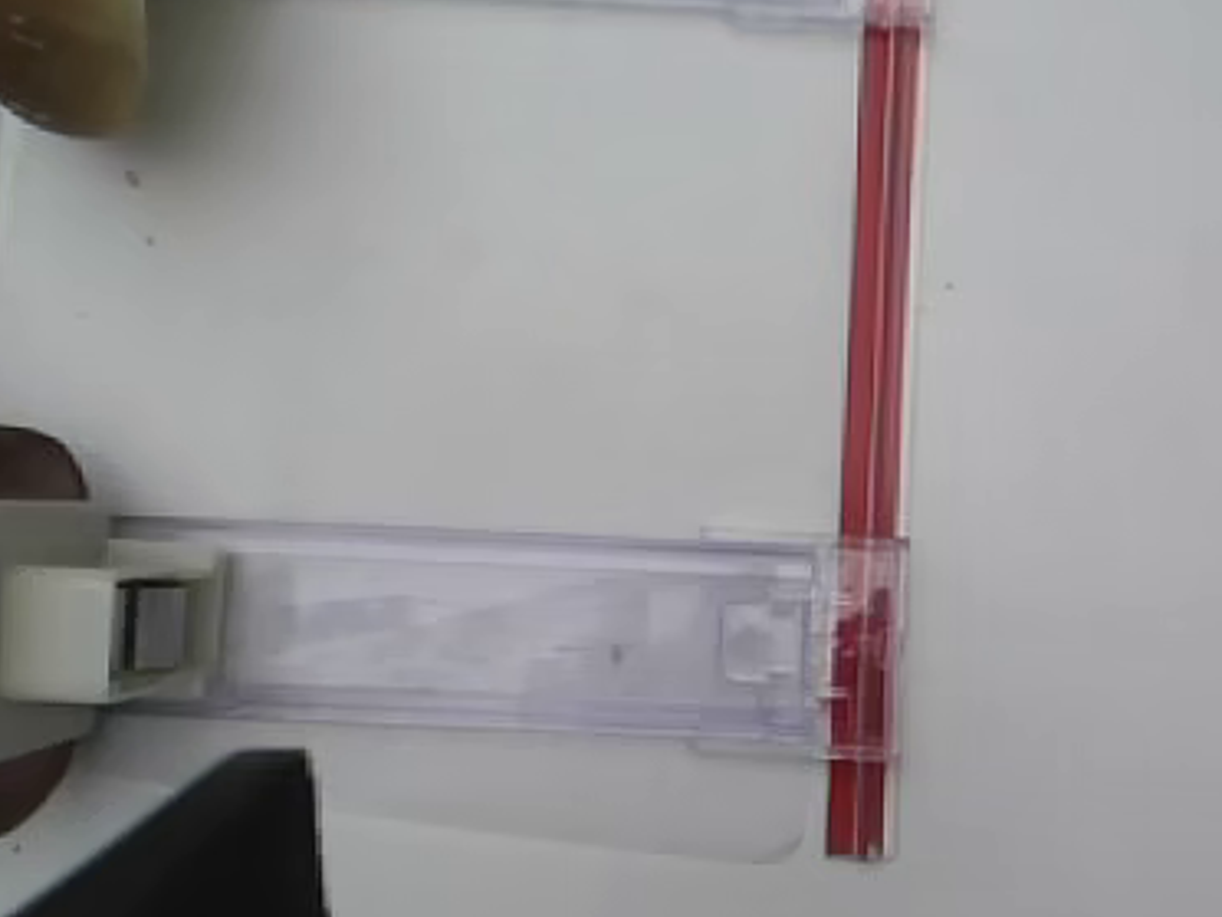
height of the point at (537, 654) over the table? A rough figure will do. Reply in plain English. It's 0 centimeters up.
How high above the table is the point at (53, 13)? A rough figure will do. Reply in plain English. It's 6 centimeters up.
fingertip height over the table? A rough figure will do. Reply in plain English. The tips are 16 centimeters up.
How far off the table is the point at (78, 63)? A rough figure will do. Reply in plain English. Its height is 5 centimeters.
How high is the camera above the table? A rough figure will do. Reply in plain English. The camera is at 28 centimeters.
